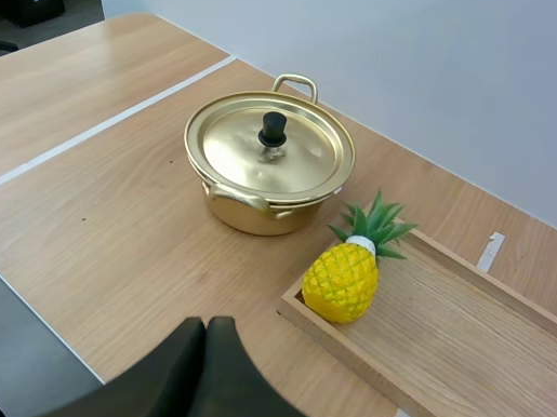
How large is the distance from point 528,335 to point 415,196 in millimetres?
189

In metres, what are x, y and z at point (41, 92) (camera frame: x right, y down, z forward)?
(-0.313, -0.154, 0.538)

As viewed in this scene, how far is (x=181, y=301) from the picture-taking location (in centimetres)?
36.8

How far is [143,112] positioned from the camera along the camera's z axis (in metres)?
0.54

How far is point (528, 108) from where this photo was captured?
0.46m

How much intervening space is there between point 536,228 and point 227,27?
1.648 feet

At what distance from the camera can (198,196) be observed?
457 mm

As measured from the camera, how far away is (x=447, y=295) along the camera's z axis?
0.41 m

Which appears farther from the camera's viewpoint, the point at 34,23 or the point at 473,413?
the point at 34,23

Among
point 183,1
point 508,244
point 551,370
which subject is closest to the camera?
point 551,370

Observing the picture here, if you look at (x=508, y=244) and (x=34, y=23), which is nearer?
(x=508, y=244)

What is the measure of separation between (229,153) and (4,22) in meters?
2.22

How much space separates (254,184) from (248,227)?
0.06 meters

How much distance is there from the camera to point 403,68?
51.2cm

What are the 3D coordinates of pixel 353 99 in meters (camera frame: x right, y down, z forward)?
(0.100, -0.147, 0.578)

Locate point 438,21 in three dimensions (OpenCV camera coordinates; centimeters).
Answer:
(17.0, -20.0, 46.0)

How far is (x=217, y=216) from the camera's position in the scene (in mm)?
430

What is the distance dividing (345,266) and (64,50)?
1.776 feet

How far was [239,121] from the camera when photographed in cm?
43.6

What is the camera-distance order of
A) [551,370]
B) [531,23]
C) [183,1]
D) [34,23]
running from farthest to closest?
1. [34,23]
2. [183,1]
3. [531,23]
4. [551,370]

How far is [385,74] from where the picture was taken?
0.53 m

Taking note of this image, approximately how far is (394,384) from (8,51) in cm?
209.1

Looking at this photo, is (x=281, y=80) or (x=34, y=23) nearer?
(x=281, y=80)
